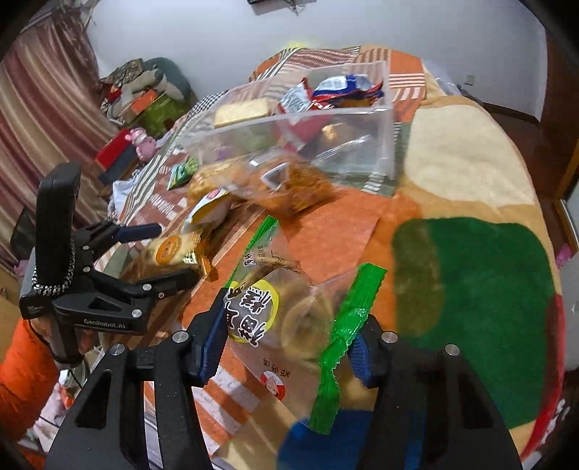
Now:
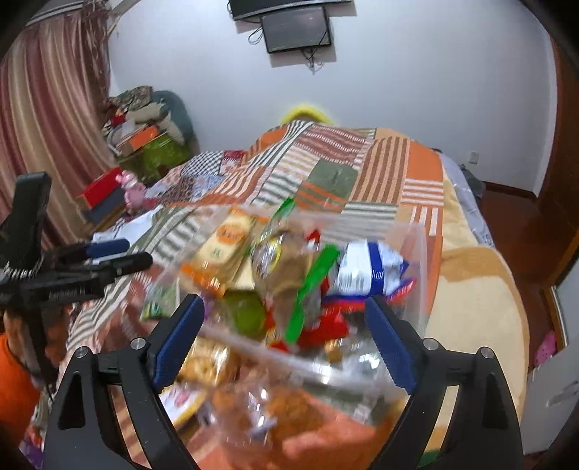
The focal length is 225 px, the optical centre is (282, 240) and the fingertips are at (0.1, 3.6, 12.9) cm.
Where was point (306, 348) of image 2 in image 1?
[308, 141]
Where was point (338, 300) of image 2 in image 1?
[321, 94]
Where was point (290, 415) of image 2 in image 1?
[302, 179]
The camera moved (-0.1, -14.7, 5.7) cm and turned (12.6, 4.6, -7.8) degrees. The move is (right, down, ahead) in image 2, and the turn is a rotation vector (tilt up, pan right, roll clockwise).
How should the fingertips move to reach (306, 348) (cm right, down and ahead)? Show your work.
Same point in image 1: (308, 141)
Lens distortion: too large to triangulate
Estimated depth: about 18.5 cm
Right of the camera: about 2.1 cm
Down from the camera: about 9.7 cm
Offset = (right, down, depth) - fingertips = (2.1, 9.7, 18.5) - (0.1, 3.6, 12.9) = (2.0, 6.1, 5.6) cm
Between the fingers? no
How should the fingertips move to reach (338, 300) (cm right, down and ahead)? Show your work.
Same point in image 1: (321, 94)
Lens distortion: too large to triangulate
Estimated depth: about 17.0 cm
Right of the camera: about 4.4 cm
Down from the camera: about 4.8 cm
Offset = (right, down, depth) - fingertips = (4.4, 4.8, 17.0) - (0.1, 3.6, 12.9) = (4.3, 1.2, 4.1) cm
Between the fingers? no
